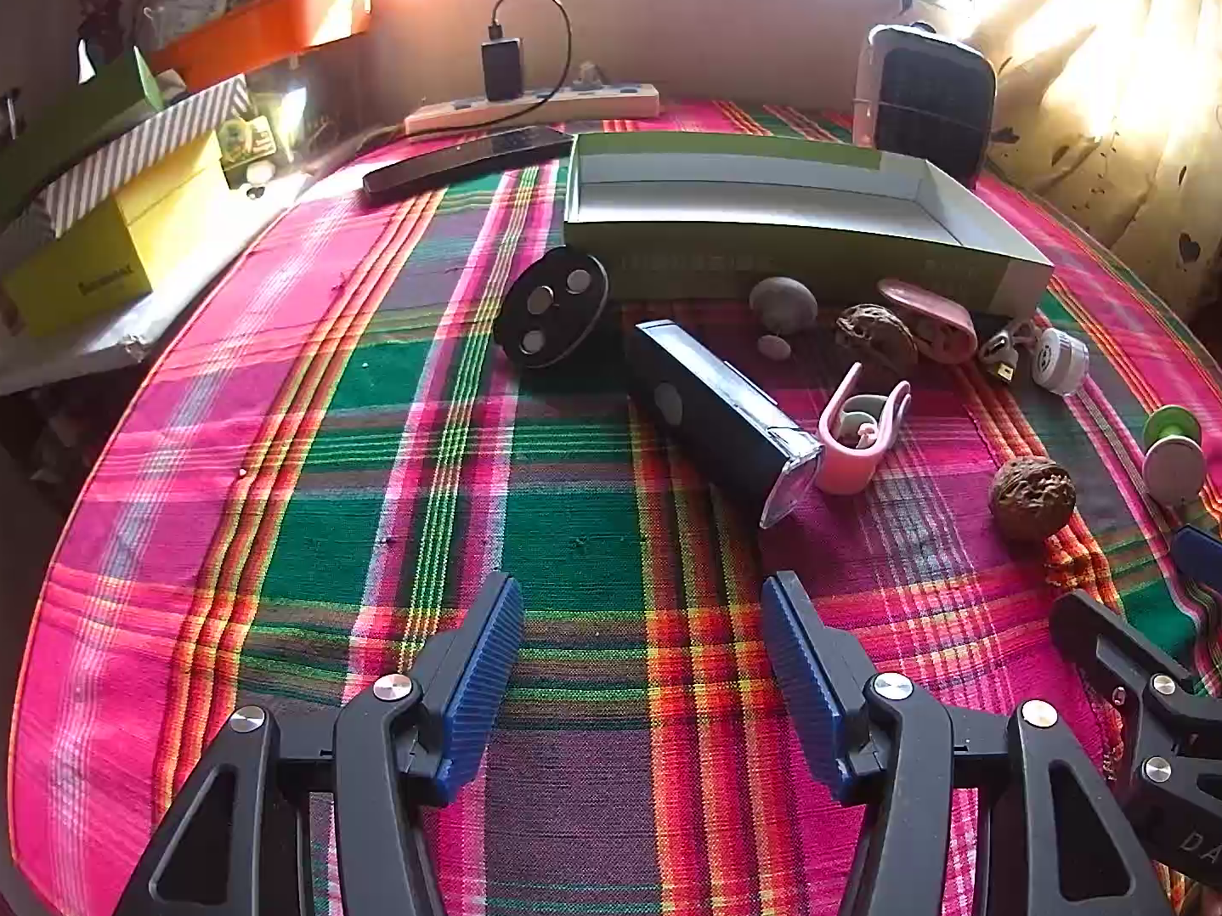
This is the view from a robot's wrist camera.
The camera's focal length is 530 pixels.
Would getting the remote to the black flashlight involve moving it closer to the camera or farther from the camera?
Closer.

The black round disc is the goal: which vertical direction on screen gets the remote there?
Down.

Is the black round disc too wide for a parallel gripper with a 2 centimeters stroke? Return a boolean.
True

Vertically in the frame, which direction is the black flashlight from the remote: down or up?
Down.

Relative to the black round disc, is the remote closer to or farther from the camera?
Farther.

